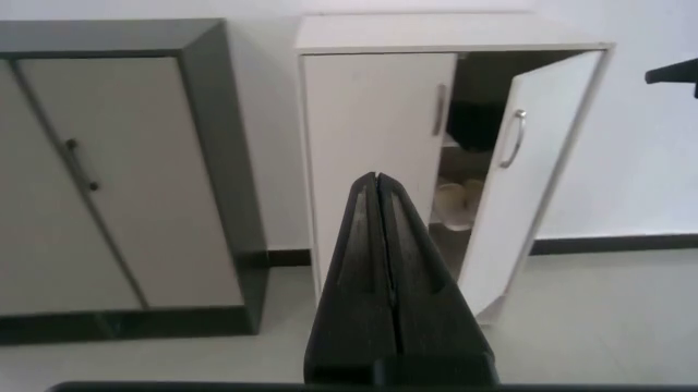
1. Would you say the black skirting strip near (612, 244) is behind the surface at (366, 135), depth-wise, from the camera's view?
Yes.
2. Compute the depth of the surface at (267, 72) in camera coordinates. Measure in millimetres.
820 mm.
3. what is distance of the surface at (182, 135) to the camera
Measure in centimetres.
61.1 cm.
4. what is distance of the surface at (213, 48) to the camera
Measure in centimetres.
66.8 cm.
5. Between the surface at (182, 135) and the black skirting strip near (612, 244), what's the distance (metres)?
1.353 m.
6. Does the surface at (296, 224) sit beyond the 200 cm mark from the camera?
No.
